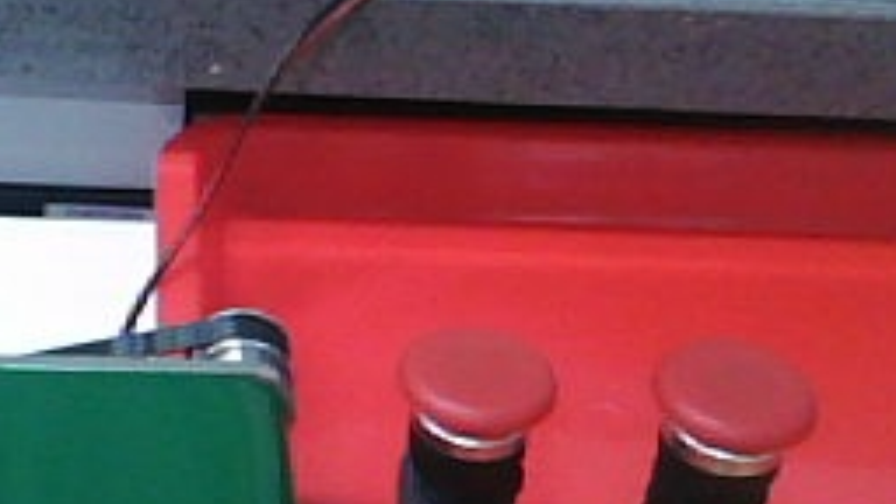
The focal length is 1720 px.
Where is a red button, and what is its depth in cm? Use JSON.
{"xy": [740, 397], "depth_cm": 41.1}
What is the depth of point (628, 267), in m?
0.592
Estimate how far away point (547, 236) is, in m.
0.604
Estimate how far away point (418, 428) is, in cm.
41.8
